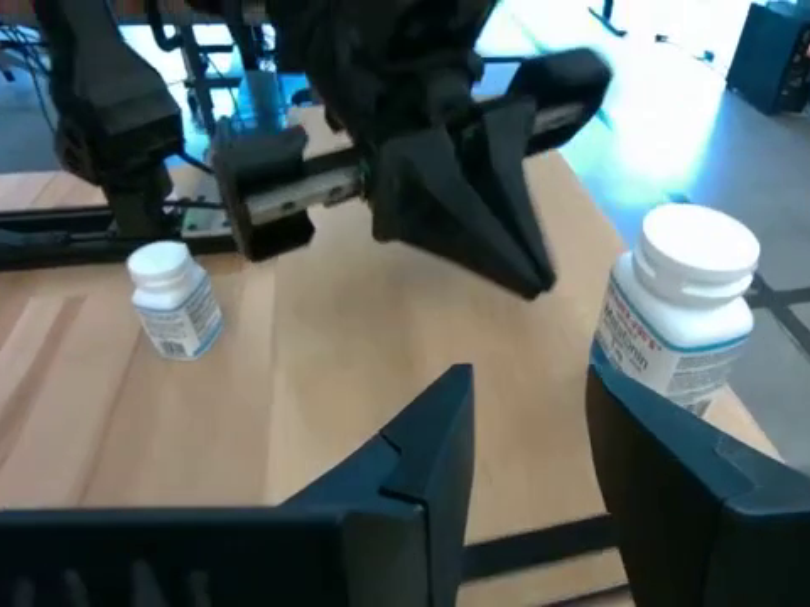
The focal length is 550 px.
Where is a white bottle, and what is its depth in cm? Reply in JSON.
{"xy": [675, 317], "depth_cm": 18.3}
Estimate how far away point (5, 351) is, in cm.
42.3
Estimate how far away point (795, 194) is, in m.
2.406
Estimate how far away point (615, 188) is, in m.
2.362
